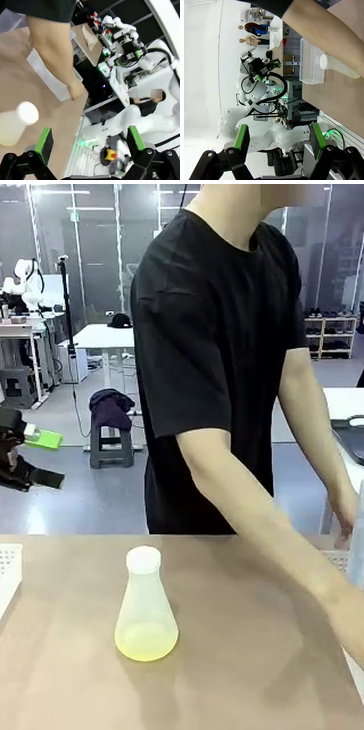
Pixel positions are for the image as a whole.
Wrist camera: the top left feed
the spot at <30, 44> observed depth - 65 centimeters
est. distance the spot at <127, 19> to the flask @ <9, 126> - 482 centimeters
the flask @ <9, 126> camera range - 28 centimeters
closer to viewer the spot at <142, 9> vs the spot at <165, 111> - the spot at <165, 111>
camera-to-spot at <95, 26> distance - 361 centimeters
